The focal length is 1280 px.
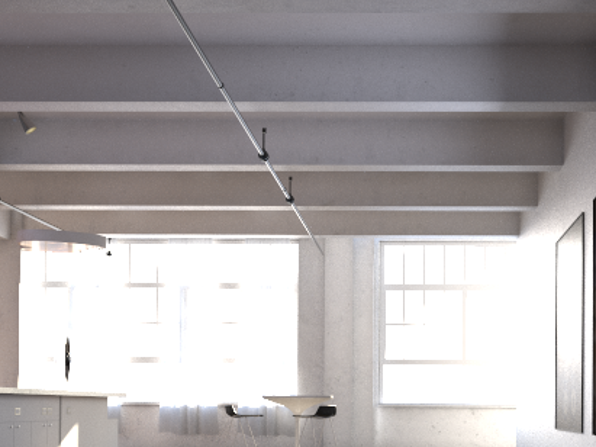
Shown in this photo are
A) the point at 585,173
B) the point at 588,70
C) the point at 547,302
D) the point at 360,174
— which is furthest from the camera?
the point at 360,174

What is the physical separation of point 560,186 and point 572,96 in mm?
3199

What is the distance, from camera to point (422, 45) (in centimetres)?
1138

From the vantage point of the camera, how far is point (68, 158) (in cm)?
1454

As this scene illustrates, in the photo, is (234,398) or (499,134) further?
(234,398)

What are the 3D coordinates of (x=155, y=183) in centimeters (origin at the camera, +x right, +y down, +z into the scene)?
(-188, -51, 1739)

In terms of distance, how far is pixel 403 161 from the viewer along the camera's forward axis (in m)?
14.2

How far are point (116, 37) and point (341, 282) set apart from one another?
38.2 ft

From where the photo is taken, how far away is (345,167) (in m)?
14.4

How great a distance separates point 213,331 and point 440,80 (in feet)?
39.5

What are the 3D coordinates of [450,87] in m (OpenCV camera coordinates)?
(1.32, -1.17, 11.31)

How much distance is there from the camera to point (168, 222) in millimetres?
20214

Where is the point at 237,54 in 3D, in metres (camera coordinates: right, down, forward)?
(-0.53, -1.46, 11.51)

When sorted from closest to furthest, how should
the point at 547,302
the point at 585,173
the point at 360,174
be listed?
1. the point at 585,173
2. the point at 547,302
3. the point at 360,174

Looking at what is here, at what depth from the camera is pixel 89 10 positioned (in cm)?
898

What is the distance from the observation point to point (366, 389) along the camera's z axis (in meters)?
22.3

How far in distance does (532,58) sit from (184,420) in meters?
12.8

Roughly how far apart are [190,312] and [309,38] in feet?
39.6

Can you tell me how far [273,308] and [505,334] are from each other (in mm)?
4126

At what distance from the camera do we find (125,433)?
74.0 feet

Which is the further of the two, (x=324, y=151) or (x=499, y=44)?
(x=324, y=151)

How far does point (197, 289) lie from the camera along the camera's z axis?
22.8 m

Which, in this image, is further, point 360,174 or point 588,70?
point 360,174
